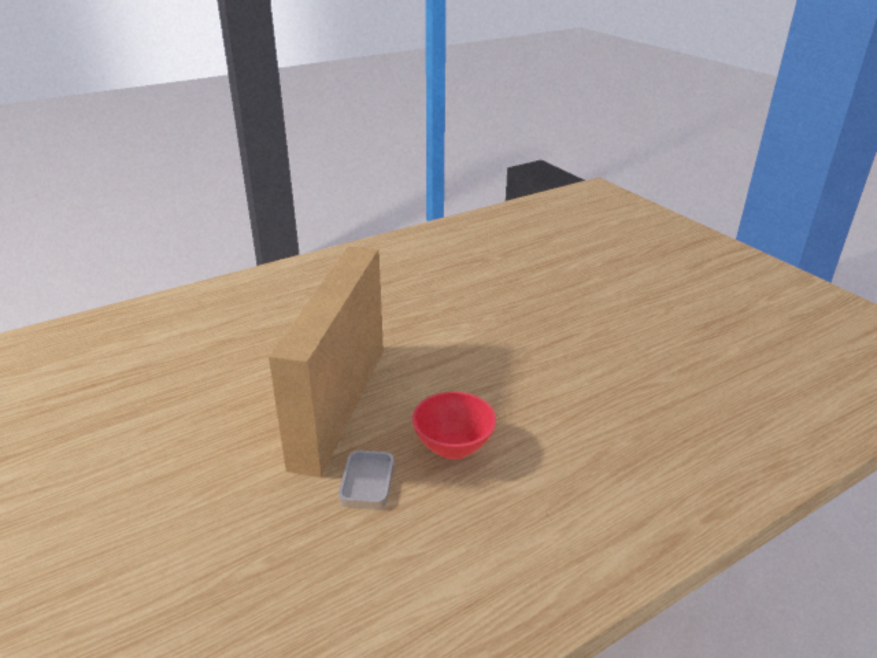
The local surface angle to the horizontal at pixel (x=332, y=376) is 90 degrees.
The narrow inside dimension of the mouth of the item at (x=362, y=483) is 4.4 centimetres.
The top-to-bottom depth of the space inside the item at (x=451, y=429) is 3.9 centimetres.
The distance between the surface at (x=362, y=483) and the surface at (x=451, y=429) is 12.5 centimetres.
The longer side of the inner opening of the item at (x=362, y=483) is 6.7 centimetres.
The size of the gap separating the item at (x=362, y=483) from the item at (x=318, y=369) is 2.3 centimetres.
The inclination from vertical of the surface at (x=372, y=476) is 90 degrees.
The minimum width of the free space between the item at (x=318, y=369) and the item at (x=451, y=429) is 8.4 centimetres.
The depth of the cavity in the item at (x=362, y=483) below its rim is 0.8 centimetres.
